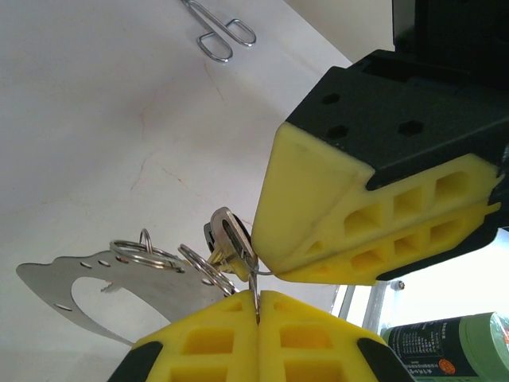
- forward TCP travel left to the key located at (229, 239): 15 millimeters
